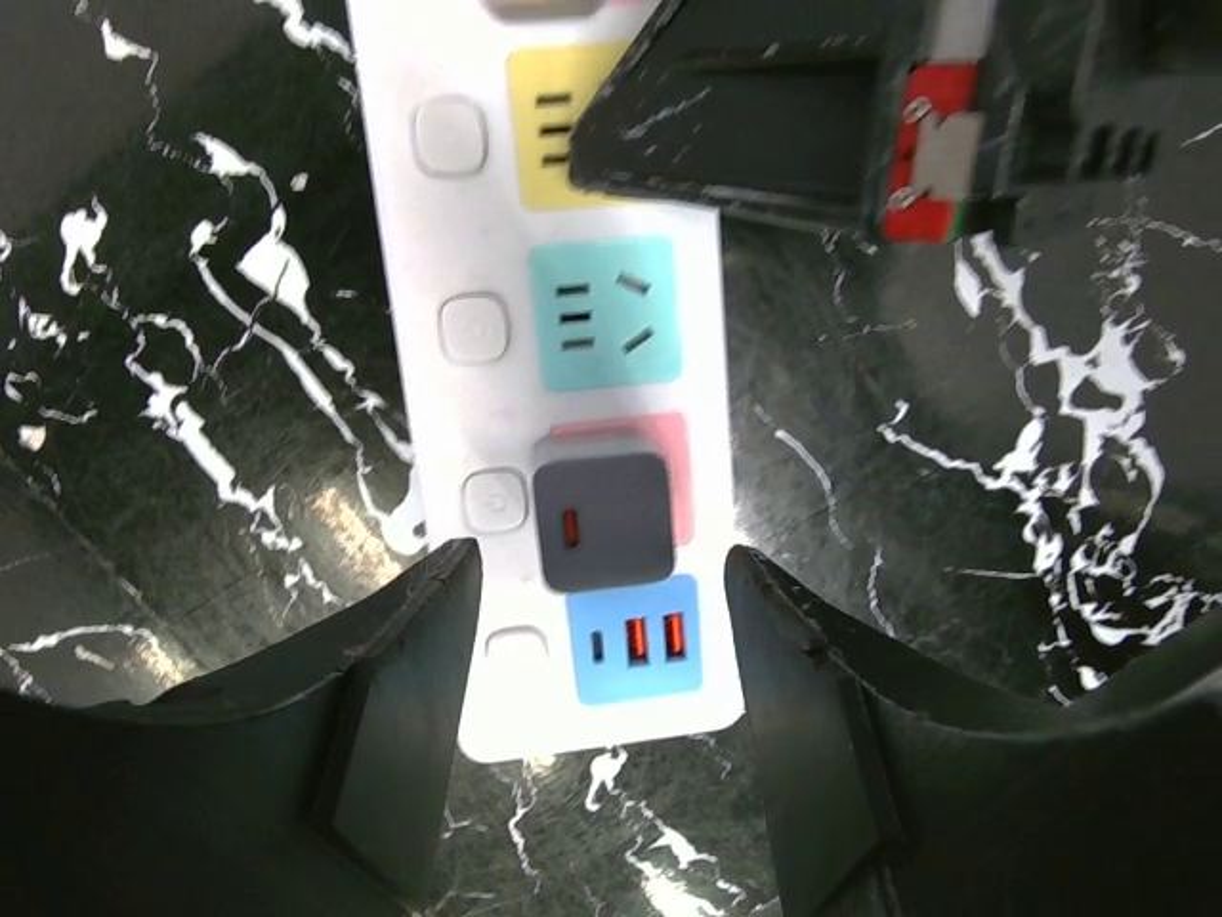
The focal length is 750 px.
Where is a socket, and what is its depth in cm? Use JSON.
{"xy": [604, 295], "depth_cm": 17.5}
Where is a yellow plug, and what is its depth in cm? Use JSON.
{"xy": [554, 81], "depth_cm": 16.3}
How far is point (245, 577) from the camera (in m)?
0.212
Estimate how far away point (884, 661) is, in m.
0.085
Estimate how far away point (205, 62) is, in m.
0.183
